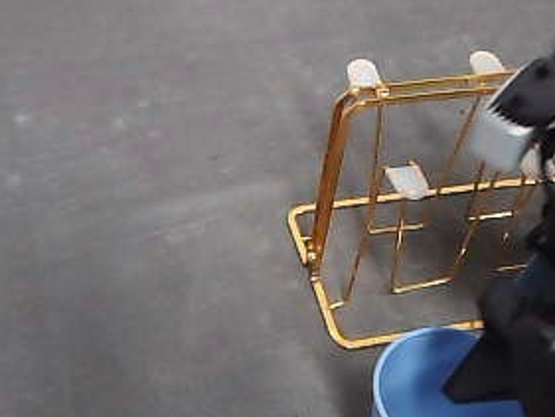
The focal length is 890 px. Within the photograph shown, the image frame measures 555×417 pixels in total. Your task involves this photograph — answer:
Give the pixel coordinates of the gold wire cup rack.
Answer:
[330,165]

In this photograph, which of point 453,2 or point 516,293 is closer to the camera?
point 516,293

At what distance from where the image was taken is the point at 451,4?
88.3 cm

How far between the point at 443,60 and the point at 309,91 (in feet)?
0.441

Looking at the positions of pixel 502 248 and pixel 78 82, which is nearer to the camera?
pixel 502 248

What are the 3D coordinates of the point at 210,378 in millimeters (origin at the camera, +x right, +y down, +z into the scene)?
(-44, 110, 586)

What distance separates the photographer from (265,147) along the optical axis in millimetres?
734

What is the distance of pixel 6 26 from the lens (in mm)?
811

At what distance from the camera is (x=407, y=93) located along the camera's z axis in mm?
531

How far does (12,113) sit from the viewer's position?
28.91 inches

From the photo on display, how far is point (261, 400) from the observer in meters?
0.579

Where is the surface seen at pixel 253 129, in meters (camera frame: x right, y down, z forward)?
(-0.020, -0.066, 0.747)

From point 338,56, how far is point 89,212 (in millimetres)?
285

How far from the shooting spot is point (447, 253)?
0.675 m

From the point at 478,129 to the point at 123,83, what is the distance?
419mm

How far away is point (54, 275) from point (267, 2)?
374 millimetres

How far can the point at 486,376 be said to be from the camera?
0.476m

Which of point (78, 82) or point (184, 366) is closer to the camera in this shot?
point (184, 366)
